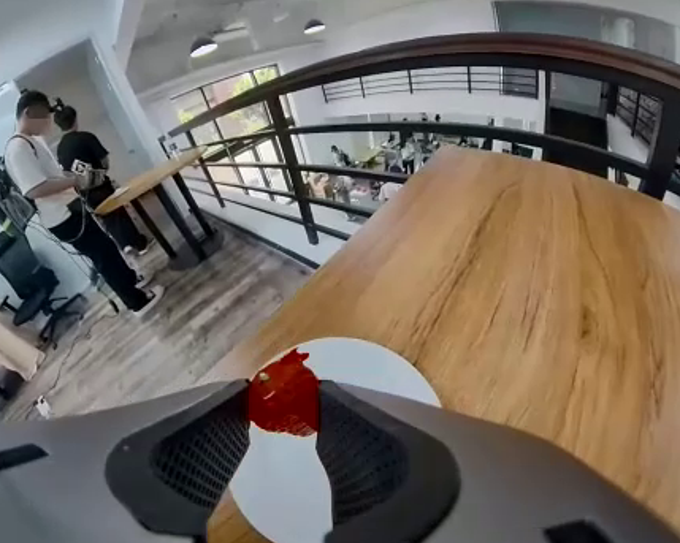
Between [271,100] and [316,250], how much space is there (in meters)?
0.755

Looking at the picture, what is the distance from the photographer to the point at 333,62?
562mm

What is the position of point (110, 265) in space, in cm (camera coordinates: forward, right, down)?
(105.0, -138.8, -4.6)

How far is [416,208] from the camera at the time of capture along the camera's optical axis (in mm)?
342

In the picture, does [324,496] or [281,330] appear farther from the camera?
[281,330]

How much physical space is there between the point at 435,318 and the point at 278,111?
1.015 m

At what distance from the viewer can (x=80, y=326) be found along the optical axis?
1.191 m

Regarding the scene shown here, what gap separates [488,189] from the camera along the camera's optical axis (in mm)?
352

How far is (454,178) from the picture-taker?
38.5cm

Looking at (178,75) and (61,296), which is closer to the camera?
(61,296)

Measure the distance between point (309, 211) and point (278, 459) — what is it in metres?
1.161

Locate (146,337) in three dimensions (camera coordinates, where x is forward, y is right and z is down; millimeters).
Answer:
(1098, -1125, 405)

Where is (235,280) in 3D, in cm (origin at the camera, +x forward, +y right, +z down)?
(134.4, -62.3, 5.7)

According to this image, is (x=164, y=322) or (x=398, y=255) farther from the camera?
(x=164, y=322)

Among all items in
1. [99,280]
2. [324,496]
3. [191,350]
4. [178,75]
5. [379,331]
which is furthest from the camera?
[178,75]

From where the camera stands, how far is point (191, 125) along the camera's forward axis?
122.4 cm

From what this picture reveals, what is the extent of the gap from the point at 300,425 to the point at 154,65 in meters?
4.586

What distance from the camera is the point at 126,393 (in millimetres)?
849

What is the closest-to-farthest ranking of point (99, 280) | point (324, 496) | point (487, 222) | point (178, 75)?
1. point (324, 496)
2. point (487, 222)
3. point (99, 280)
4. point (178, 75)

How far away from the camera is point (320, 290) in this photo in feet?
0.854

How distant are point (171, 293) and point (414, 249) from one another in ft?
5.234

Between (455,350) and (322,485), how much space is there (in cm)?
14.6

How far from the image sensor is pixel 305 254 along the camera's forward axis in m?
1.304
